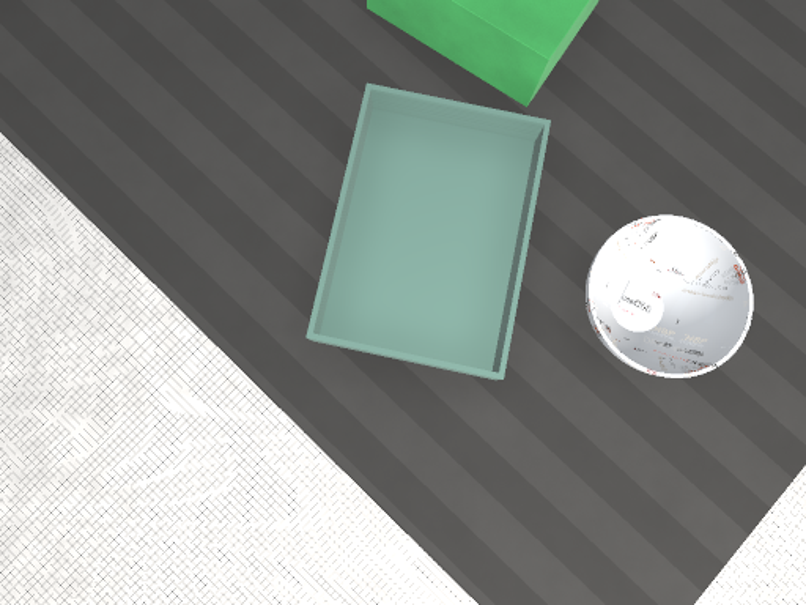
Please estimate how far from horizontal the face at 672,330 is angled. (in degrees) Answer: 43°
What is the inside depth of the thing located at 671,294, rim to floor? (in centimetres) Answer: 5.8 centimeters
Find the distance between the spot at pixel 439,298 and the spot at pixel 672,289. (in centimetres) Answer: 19.7 centimeters
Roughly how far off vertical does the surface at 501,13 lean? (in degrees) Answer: 90°
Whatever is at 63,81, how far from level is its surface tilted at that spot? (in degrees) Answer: 0°
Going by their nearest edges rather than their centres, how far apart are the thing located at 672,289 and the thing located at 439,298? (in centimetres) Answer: 4.8 centimeters
